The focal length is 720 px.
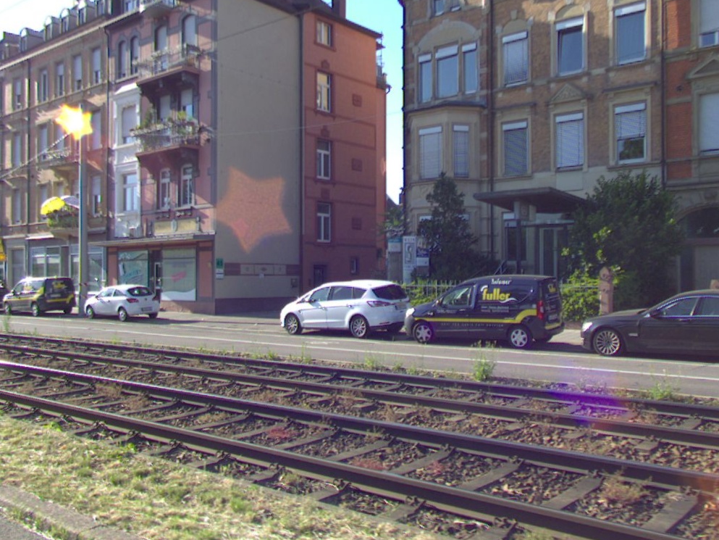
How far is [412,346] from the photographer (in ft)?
66.9

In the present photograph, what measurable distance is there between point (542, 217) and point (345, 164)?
1373 centimetres

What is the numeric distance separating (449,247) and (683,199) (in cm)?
830

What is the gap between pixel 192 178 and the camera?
111 feet

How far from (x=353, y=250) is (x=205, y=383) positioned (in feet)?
96.0

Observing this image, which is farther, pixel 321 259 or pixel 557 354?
pixel 321 259

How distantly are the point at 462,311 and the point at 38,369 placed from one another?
1070 centimetres

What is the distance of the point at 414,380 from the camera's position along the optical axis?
10.5 meters

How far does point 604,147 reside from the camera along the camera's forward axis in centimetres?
2779

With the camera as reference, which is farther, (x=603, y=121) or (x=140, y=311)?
(x=140, y=311)

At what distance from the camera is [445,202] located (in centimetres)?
2763

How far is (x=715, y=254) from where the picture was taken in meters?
25.6

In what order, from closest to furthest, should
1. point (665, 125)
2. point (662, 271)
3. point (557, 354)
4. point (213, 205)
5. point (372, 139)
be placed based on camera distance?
point (557, 354) → point (662, 271) → point (665, 125) → point (213, 205) → point (372, 139)

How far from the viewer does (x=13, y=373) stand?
38.6ft

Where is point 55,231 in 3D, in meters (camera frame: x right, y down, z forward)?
(-17.32, -2.14, 40.32)

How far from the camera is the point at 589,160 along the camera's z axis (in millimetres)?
28120

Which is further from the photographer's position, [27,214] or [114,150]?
[27,214]

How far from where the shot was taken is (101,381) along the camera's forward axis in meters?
10.3

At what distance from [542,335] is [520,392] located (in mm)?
9091

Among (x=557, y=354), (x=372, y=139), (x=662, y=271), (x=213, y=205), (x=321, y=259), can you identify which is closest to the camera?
(x=557, y=354)

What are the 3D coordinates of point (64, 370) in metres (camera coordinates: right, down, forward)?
(-5.40, 1.77, 12.93)

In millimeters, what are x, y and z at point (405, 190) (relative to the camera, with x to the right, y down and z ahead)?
(2045, -3516, 33291)

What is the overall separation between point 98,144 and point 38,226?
25.8 feet
